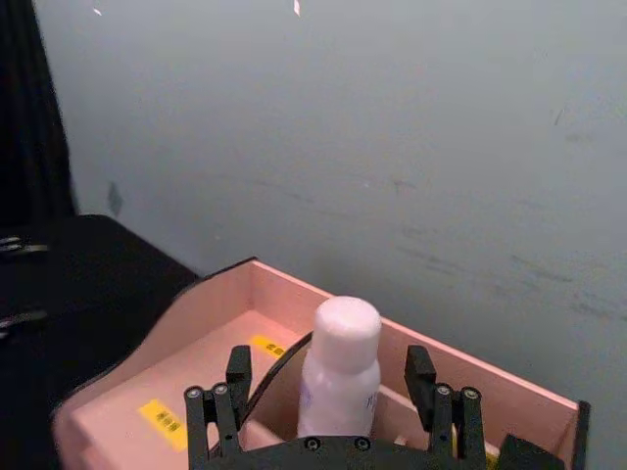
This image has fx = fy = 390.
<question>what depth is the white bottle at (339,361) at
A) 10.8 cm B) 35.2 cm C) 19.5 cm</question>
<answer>C) 19.5 cm</answer>
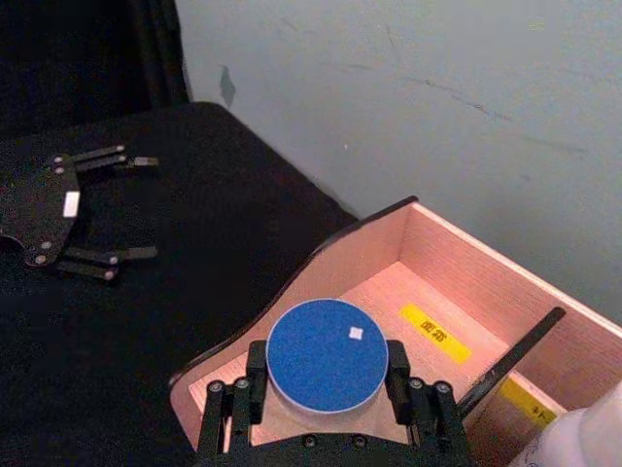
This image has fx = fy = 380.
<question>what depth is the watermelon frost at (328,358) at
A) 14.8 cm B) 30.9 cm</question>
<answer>A) 14.8 cm</answer>
